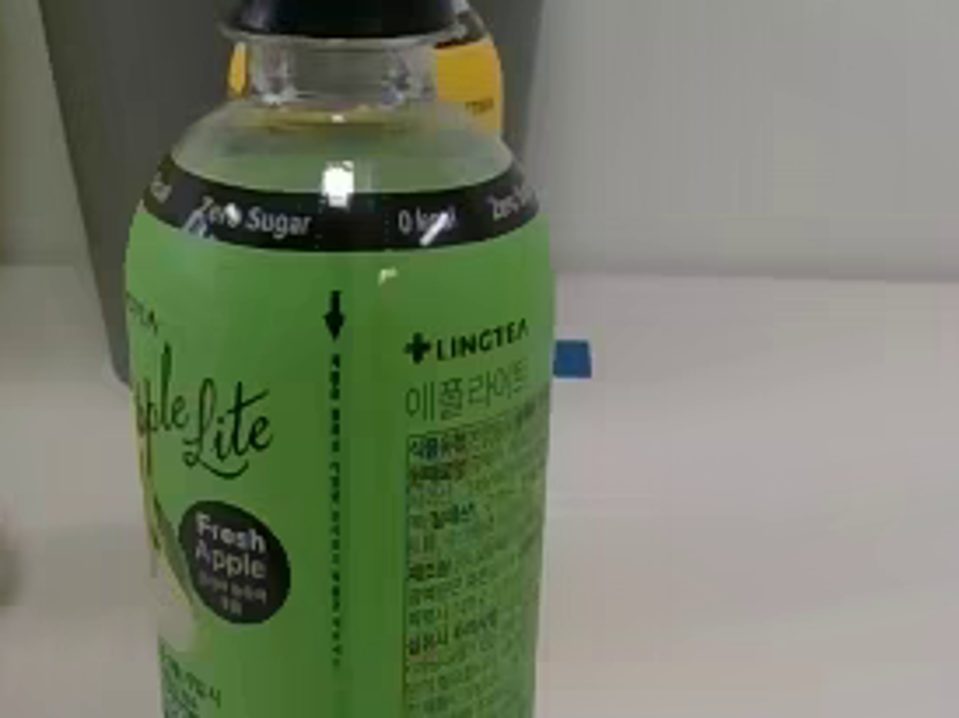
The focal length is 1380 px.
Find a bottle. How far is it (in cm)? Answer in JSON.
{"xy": [337, 334], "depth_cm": 17.3}
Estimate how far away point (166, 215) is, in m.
0.181
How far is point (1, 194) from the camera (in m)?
0.618
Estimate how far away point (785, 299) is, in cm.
62.9
